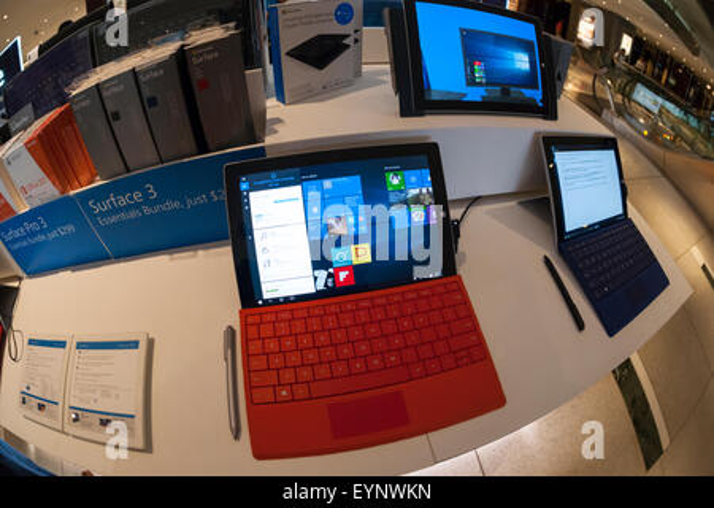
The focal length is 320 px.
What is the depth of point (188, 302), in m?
0.435
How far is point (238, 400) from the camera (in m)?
0.347
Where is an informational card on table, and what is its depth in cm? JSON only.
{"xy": [108, 388], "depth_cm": 36.2}
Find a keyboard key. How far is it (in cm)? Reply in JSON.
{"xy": [359, 383], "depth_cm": 34.8}
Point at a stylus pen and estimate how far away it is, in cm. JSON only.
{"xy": [232, 381], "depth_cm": 35.5}
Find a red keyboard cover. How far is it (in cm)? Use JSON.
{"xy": [364, 369], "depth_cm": 35.6}
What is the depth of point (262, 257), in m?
0.388
